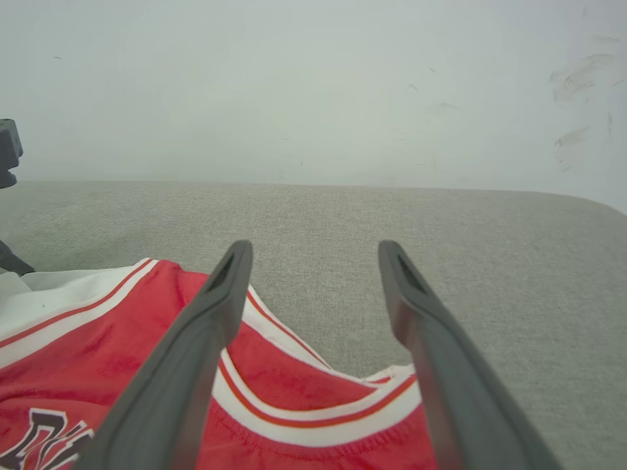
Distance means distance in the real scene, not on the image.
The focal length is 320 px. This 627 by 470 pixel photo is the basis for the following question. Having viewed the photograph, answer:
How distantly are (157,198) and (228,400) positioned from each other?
296mm

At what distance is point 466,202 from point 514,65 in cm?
25.0

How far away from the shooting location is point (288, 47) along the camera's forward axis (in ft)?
1.567

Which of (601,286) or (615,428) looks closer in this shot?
(615,428)

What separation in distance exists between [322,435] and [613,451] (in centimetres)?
15.2

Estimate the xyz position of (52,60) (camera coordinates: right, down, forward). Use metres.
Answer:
(-0.456, -0.306, 0.530)

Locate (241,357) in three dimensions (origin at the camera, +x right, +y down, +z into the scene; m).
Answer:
(-0.044, 0.075, 0.195)

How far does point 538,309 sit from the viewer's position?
232 millimetres

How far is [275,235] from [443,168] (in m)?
0.373

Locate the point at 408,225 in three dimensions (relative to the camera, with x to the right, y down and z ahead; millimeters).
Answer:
(97, -10, 323)

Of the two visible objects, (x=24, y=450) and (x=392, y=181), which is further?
(x=392, y=181)

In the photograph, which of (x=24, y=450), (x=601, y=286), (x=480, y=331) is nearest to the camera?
(x=24, y=450)

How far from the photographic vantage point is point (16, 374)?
0.179m

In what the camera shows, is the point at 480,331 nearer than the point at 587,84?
Yes

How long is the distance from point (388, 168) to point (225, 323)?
52.4cm

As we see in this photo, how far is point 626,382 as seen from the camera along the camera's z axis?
7.28 inches

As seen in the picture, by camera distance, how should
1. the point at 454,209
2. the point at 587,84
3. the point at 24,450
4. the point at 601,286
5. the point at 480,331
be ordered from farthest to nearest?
1. the point at 587,84
2. the point at 454,209
3. the point at 601,286
4. the point at 480,331
5. the point at 24,450

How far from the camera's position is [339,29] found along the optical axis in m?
0.456

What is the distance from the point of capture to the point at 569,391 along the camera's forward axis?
18.2 centimetres

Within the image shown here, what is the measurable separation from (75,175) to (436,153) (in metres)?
0.721

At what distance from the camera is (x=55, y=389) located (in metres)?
0.173

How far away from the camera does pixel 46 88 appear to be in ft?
1.836

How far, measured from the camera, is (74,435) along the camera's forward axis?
0.152 meters
